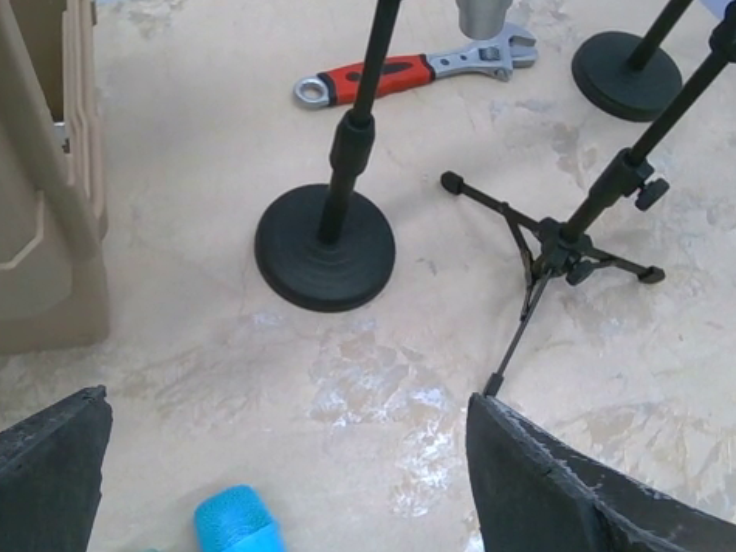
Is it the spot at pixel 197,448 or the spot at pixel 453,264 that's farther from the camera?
the spot at pixel 453,264

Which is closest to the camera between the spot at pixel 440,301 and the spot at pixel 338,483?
the spot at pixel 338,483

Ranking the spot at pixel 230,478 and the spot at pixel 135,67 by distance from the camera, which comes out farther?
the spot at pixel 135,67

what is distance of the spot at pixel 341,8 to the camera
~66.3 cm

